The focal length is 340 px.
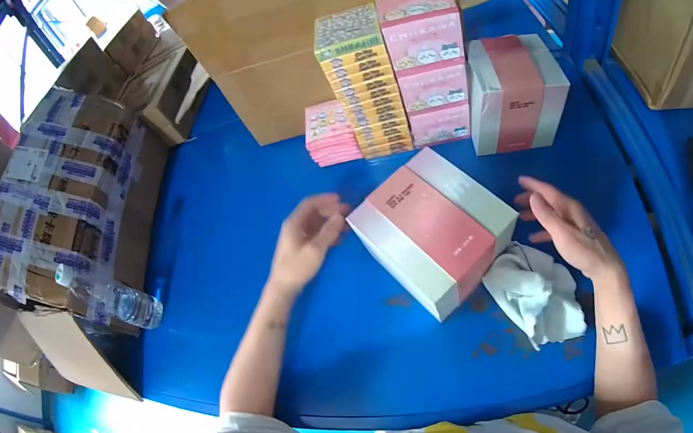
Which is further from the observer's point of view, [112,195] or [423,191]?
[112,195]

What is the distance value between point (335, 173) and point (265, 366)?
1.118ft

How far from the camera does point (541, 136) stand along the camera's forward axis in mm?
437

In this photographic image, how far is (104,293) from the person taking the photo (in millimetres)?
462

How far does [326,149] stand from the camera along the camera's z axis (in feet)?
1.735

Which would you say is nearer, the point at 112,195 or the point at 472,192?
the point at 472,192

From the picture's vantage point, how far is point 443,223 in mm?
339

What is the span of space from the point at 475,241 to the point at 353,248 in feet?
0.635

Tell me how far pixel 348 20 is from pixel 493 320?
1.374ft

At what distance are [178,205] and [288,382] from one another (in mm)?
438

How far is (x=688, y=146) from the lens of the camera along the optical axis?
0.353 meters

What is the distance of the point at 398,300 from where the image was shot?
43.9 centimetres

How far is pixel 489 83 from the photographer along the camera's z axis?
15.01 inches

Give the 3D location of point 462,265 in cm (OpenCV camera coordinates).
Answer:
(11.2, 4.9, 31.4)

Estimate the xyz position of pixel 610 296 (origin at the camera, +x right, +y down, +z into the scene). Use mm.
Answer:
(270, 88, 264)

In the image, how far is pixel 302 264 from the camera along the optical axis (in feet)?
1.292

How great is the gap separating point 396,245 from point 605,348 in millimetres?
270

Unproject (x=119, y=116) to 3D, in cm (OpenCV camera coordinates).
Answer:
(-51.0, -20.8, 59.7)

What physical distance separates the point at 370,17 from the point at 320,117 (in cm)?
19.5

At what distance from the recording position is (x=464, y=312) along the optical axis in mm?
403
